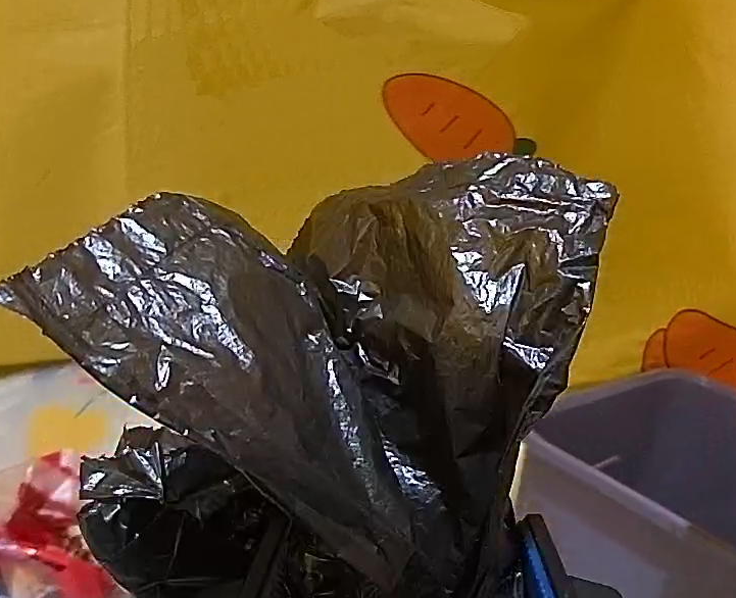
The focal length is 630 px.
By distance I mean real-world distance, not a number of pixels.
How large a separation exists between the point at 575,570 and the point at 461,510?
25.7 centimetres

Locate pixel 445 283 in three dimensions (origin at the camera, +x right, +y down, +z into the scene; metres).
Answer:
(0.010, -0.002, 0.079)

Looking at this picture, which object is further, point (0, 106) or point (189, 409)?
point (0, 106)

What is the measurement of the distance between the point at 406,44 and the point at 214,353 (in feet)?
1.562

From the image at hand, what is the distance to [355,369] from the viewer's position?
0.083 meters

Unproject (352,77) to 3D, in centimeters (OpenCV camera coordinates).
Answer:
(-1.4, -18.4, 49.2)

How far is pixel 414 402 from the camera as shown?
0.081 meters

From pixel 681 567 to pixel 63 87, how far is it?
40.9 cm

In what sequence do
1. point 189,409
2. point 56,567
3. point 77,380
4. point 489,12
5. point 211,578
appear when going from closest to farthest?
point 189,409 → point 211,578 → point 56,567 → point 77,380 → point 489,12

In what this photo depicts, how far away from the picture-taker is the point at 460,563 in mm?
83

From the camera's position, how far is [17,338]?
0.411 m

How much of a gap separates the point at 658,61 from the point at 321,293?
0.571 meters

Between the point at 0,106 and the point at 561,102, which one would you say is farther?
the point at 561,102

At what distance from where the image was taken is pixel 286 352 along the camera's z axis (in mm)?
78

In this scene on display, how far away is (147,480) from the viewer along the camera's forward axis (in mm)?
105

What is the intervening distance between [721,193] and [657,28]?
177 millimetres

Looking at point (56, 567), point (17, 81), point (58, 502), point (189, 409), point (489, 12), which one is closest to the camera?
point (189, 409)

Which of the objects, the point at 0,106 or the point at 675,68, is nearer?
the point at 0,106

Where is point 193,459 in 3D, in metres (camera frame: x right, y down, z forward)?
(-0.032, 0.028, 0.106)

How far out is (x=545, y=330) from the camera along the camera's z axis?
0.078m

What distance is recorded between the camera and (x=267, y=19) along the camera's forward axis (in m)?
0.434

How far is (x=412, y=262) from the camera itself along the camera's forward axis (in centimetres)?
8.4

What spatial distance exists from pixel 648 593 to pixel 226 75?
15.67 inches
